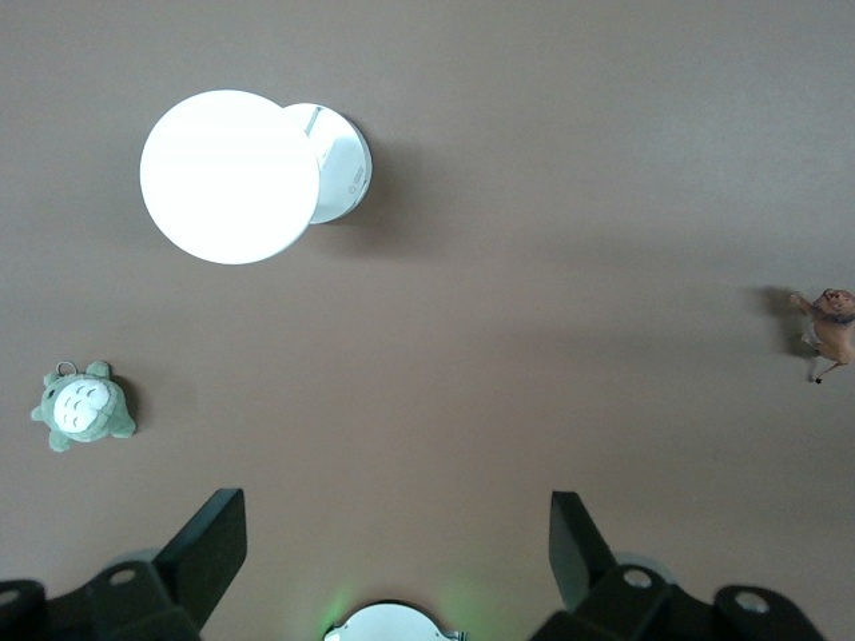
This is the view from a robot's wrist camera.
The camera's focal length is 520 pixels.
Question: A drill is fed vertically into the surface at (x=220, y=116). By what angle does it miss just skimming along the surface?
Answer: 72°

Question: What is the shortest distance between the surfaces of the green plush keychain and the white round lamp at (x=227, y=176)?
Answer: 30.1 cm

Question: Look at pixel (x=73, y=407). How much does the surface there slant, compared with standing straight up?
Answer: 58°

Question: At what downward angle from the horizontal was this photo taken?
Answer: 74°

